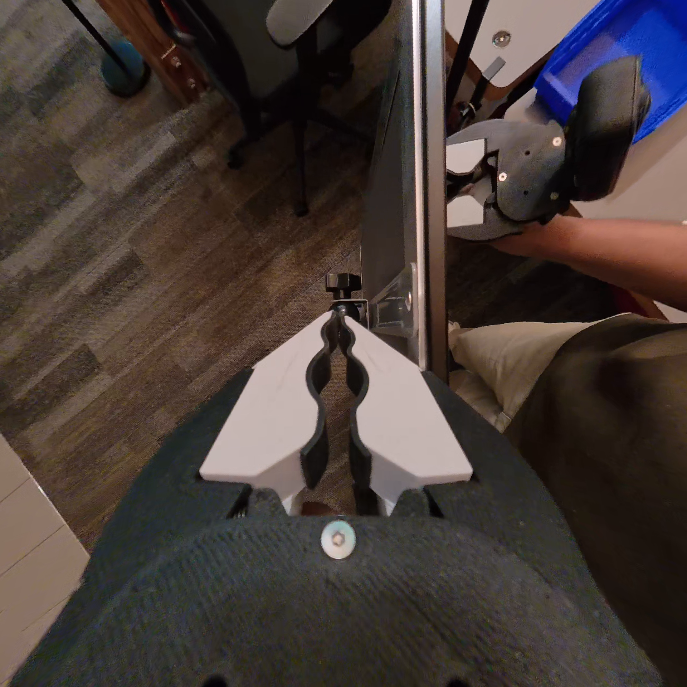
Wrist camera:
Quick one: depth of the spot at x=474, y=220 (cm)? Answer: 24.7 centimeters.
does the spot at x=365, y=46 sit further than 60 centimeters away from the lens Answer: Yes.
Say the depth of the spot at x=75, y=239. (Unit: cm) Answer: 141.6 centimeters.
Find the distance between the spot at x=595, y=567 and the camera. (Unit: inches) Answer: 10.5 inches.
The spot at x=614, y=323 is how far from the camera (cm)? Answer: 37.9 centimeters.
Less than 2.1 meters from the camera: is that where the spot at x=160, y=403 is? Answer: Yes.
